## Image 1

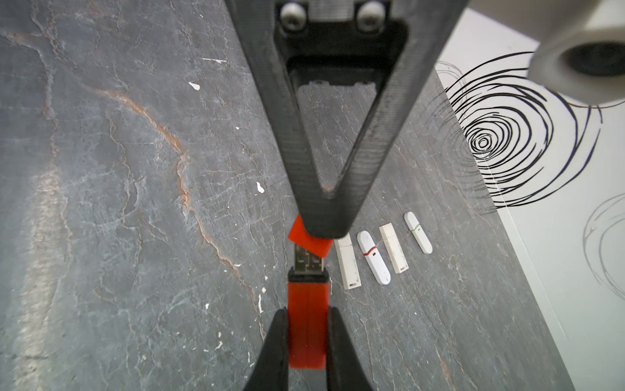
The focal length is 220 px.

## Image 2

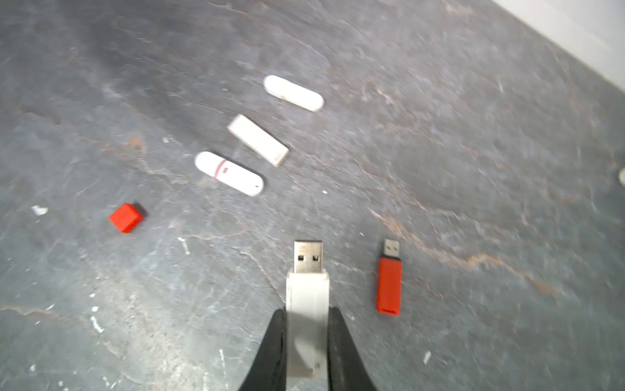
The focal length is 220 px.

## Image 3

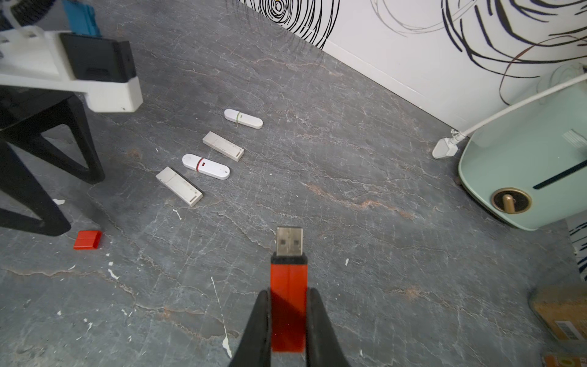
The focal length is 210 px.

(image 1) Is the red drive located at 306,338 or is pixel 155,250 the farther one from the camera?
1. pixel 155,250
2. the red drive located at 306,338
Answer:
1
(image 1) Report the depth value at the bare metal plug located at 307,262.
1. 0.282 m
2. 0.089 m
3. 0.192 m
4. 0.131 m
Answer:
2
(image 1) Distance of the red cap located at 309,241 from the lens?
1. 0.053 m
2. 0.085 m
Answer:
2
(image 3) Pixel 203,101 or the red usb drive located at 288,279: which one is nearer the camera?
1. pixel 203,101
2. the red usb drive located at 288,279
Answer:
2
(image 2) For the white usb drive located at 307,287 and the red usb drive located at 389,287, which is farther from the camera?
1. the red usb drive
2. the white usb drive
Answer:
1
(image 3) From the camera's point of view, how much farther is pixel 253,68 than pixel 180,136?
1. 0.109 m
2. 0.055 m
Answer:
1
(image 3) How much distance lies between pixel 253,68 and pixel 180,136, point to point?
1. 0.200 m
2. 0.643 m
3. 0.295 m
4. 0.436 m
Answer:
1
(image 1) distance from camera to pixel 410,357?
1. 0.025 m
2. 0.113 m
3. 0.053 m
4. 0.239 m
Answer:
4
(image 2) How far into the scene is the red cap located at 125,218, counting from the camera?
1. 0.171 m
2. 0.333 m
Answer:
1
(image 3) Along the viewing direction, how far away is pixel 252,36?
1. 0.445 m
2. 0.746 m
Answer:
1
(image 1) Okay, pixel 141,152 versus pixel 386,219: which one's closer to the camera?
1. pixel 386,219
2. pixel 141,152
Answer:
2
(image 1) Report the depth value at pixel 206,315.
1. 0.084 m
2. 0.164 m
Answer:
2
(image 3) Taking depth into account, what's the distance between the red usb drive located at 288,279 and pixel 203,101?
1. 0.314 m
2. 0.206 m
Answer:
1
